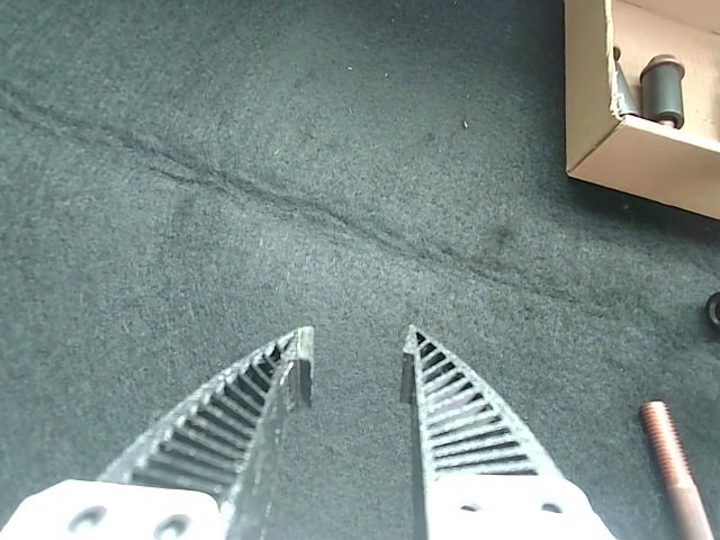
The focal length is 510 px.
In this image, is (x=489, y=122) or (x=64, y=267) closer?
(x=64, y=267)

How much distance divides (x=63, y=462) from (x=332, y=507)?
79mm

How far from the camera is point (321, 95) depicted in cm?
21.8

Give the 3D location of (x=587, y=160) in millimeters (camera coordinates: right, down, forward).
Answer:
(101, -44, 217)

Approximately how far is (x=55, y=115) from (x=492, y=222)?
0.567 feet

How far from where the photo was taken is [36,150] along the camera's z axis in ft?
0.595

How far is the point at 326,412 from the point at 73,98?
0.149 meters

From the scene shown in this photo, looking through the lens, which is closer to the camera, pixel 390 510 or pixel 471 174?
pixel 390 510

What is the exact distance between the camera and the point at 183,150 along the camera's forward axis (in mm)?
194

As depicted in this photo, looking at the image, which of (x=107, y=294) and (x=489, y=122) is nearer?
(x=107, y=294)

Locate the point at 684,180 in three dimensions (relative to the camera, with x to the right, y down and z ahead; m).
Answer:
(0.145, -0.036, 0.221)

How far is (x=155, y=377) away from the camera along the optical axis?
0.160 metres

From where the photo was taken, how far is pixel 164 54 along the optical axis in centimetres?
20.9

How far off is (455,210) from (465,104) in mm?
58

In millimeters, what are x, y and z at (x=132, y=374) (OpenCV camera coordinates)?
(-67, 34, 159)

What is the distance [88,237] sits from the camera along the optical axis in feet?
0.568

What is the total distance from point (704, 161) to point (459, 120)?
0.328 feet

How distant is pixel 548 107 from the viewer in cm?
24.8

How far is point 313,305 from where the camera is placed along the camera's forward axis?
180mm

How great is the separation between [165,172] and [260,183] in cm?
3.4

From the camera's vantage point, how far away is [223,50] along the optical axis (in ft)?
0.707
